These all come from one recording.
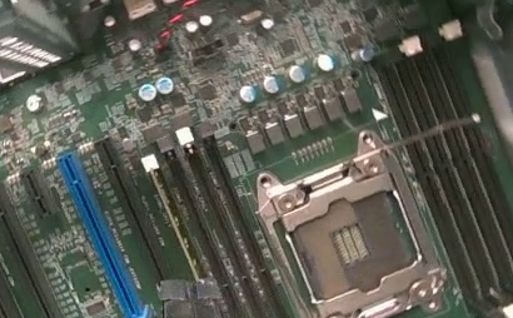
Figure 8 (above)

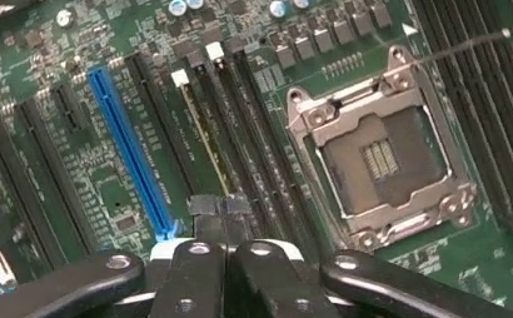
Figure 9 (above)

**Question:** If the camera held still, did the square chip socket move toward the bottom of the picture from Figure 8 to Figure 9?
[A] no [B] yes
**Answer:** A

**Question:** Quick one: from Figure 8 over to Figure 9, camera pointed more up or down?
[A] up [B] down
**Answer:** B

